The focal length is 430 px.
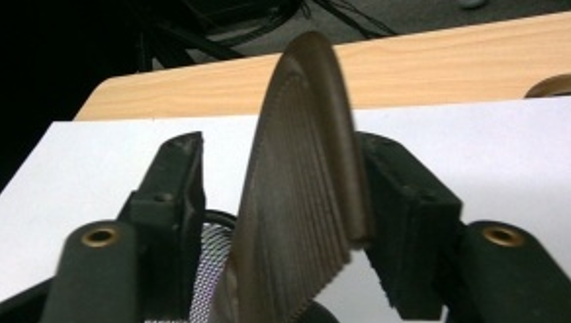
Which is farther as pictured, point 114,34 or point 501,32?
point 114,34

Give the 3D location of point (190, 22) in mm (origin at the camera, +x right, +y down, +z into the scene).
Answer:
(-351, -511, 1511)

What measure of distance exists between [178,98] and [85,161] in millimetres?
122

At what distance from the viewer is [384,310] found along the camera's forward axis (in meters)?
0.227

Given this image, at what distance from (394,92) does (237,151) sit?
0.131 m

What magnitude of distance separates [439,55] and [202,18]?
1447 mm

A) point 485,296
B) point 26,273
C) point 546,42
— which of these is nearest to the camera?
point 485,296

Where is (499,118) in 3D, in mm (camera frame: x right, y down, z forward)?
(124, -26, 261)

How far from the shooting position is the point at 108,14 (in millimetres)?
1441

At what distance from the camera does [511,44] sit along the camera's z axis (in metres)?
0.316

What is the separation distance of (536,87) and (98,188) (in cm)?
36.7

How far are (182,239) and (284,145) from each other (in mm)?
27

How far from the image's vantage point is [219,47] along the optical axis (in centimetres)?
144.0

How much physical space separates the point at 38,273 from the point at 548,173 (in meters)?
0.390

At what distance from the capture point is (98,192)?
1.290 ft

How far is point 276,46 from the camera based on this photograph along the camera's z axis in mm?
1542

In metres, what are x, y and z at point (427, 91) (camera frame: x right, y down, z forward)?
(0.103, -0.052, 0.323)

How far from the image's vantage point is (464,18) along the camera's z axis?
122.7 centimetres

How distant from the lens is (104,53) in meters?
1.449

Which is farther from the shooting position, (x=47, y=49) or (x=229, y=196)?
(x=47, y=49)

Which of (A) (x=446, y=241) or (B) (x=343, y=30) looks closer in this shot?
(A) (x=446, y=241)

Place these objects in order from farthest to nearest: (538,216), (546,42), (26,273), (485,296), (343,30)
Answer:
(343,30) > (26,273) > (546,42) > (538,216) > (485,296)

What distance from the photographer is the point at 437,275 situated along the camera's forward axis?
7.9cm
